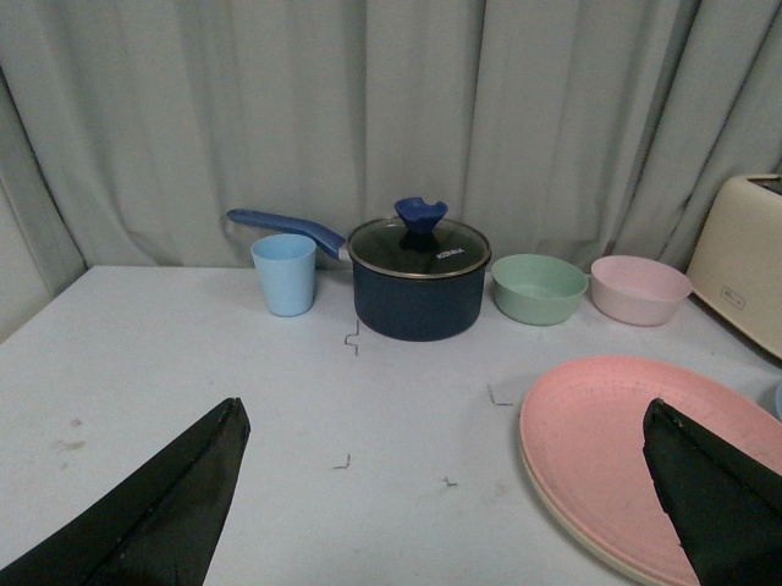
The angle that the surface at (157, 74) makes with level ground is 86 degrees.
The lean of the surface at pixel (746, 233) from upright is 2 degrees.
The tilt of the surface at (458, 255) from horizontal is 9 degrees.
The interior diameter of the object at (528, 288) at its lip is 11.3cm.
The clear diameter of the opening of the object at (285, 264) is 6.6cm.
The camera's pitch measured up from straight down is 60 degrees.
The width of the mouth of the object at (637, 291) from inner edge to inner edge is 11.5cm.
